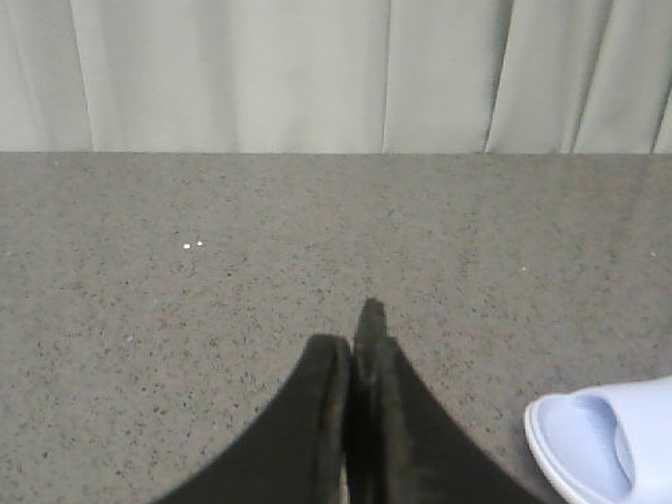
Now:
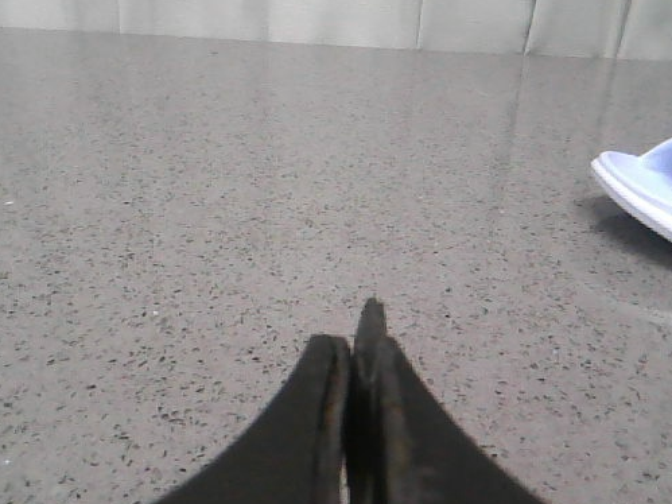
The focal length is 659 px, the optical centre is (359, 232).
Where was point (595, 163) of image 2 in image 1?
[530, 423]
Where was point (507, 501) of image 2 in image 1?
on the gripper
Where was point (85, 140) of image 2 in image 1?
[75, 366]
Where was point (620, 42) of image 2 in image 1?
[575, 138]
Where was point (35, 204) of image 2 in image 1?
[40, 484]
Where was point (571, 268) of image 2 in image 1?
out of view
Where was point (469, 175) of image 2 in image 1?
hidden
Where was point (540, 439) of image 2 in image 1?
out of view
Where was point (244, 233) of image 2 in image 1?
out of view
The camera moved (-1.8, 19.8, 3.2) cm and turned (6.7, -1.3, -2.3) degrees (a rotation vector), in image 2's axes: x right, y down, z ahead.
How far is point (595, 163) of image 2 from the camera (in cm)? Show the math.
Match in image 1: (530, 423)
Lens distortion: small
Without the rotation = (530, 423) rotated by (-6.7, 1.3, 2.3) degrees = (544, 519)
Parallax in y = 519 - 163 = 356 px
Pixels from centre = 519 - 232 = 287 px
Depth = (focal length * move down - pixels from centre * move ahead) / parallax = (659 * 19.8 - 287 * 3.2) / 356 = (13048.2 - 918.4) / 356 = 12129.8 / 356 = 34.1 cm
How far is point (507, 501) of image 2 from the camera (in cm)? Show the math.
Match in image 1: it moves with the camera, so can't triangulate
Estimated depth ≈ 6.7 cm
